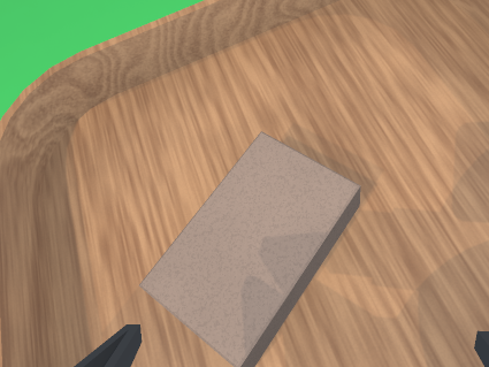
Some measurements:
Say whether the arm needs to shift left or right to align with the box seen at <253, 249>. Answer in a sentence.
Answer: To line up with the box seen at <253, 249>, the gripper must shift left.
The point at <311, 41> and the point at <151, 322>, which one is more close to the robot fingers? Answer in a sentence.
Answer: Weighing the point at <311, 41> against the point at <151, 322>, the one closer to the hand is the point at <151, 322>.
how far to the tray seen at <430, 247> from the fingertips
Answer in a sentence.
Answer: Measured from the fingertips, the tray seen at <430, 247> is 8.0 cm away.
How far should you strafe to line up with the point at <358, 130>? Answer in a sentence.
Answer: For the fingers to line up with the point at <358, 130>, the hand should shift 2.8 cm to the right.
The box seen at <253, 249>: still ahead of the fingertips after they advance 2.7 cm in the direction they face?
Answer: Yep
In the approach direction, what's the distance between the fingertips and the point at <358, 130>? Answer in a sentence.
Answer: The axial distance from the jaws to the point at <358, 130> is 10.1 cm.
